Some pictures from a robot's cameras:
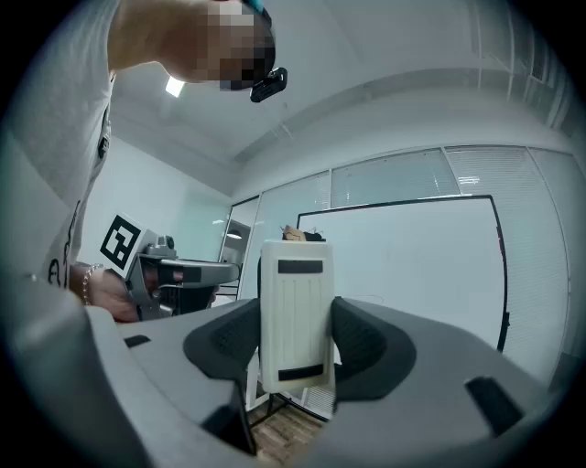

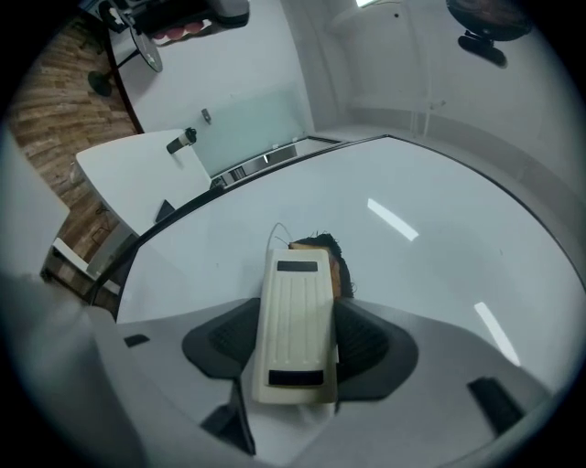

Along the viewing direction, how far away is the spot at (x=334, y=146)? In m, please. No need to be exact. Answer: roughly 0.3 m
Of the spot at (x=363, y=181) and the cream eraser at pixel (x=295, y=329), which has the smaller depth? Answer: the cream eraser at pixel (x=295, y=329)
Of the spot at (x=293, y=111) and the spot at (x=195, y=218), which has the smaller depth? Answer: the spot at (x=195, y=218)
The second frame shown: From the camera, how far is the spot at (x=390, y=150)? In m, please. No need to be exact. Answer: roughly 0.3 m
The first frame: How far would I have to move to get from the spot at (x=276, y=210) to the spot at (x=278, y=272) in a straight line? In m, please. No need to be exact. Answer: roughly 1.6 m
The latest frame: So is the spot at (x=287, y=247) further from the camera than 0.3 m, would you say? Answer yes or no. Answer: no
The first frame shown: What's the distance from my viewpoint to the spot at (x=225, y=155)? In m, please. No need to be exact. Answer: roughly 2.3 m
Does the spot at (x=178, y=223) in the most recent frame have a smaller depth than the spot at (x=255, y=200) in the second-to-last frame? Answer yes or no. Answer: yes
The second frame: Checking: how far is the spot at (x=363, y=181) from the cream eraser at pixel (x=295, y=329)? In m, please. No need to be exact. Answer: roughly 0.2 m
